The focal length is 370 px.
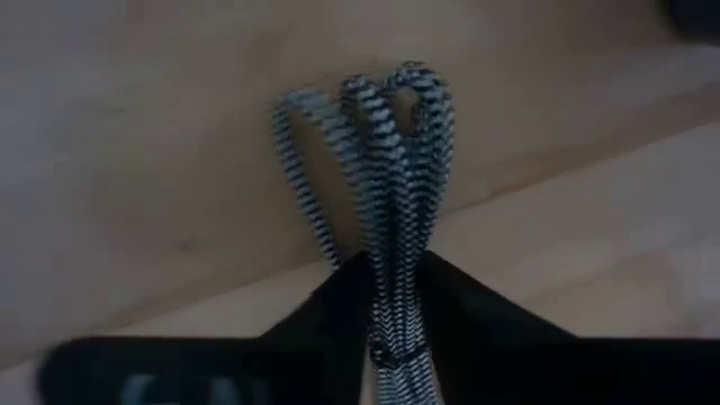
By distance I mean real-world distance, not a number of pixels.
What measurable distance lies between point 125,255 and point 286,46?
2.66 inches

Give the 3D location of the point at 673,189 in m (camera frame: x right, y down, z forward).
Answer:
(0.108, -0.006, 0.125)

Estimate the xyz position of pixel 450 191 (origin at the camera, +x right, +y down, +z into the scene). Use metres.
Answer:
(0.026, -0.004, 0.106)

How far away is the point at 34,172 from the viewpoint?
0.081 metres

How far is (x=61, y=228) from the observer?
8.8 centimetres

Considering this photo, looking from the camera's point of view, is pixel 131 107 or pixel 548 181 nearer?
pixel 131 107

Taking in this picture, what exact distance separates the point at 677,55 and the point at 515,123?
5.1 centimetres

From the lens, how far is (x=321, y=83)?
3.29 inches

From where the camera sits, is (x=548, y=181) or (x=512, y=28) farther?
(x=548, y=181)

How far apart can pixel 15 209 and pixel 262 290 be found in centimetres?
6.1

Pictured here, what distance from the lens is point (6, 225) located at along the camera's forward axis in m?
0.085

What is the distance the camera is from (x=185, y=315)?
106mm

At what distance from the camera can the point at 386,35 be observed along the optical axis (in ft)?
0.276

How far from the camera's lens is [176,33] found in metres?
0.075

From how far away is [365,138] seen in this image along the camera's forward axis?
84mm

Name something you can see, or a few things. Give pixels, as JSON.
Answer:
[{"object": "black-and-white braided cable", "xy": [387, 169]}]

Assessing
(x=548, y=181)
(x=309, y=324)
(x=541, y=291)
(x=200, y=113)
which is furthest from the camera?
(x=541, y=291)

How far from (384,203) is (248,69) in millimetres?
44
